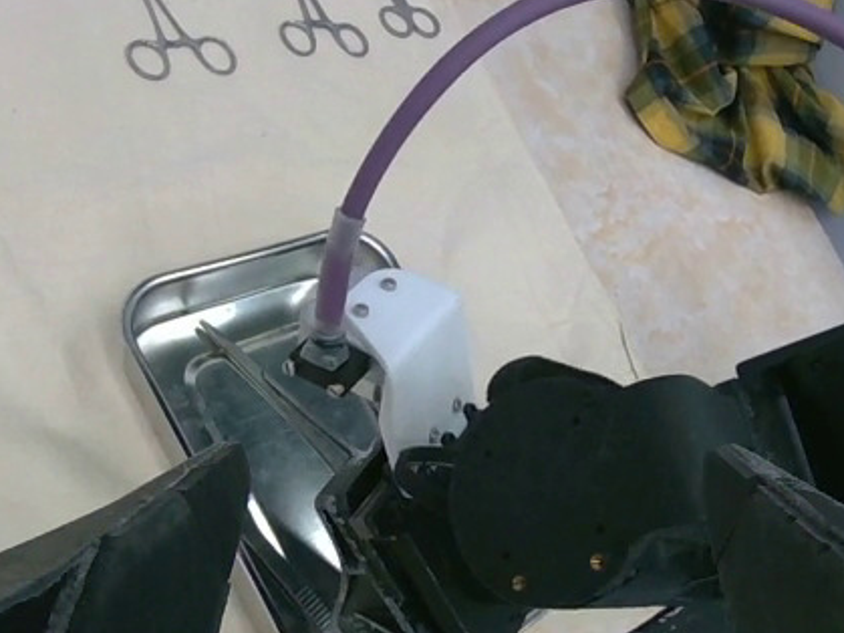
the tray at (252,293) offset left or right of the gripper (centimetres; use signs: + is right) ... -13
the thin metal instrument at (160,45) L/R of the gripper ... left
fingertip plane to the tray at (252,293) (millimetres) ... 234
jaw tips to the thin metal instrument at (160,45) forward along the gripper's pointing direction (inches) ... 15
